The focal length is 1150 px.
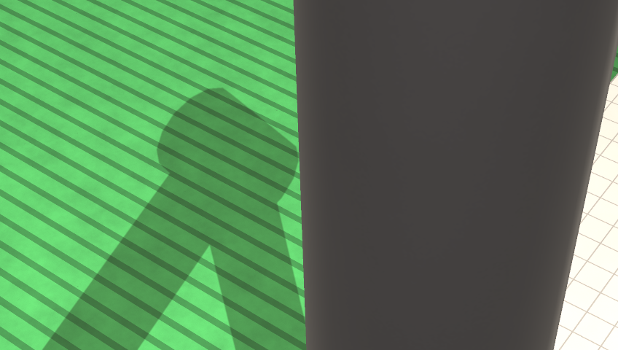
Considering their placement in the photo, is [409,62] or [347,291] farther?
[347,291]

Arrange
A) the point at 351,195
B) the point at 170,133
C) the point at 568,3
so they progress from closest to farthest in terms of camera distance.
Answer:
the point at 568,3
the point at 351,195
the point at 170,133

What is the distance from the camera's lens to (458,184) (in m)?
0.17

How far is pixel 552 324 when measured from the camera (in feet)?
0.70

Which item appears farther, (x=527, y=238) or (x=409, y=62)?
(x=527, y=238)

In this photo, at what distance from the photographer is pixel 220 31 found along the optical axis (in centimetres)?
236.0

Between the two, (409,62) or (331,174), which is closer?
(409,62)

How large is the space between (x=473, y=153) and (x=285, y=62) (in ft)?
6.99

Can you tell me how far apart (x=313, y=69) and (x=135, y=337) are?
5.505ft

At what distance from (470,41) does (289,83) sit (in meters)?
2.09

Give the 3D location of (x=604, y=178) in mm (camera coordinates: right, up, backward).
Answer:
(210, -2, -820)

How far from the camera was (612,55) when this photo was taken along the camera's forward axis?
175 millimetres

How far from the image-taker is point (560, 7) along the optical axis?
0.15 m

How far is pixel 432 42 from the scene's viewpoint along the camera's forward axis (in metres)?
0.15

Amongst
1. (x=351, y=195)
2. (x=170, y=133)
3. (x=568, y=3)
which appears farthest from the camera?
(x=170, y=133)

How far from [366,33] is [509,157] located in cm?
3.0

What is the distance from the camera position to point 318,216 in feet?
0.64

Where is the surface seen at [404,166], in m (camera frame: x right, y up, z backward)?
(0.014, 0.001, -0.171)

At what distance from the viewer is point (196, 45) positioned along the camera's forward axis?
2.33 meters

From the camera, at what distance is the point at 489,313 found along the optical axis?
19.5cm

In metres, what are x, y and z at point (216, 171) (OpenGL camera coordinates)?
(-0.165, 0.006, -2.068)

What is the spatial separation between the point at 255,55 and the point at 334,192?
7.006 ft

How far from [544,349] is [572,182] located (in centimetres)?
4.5
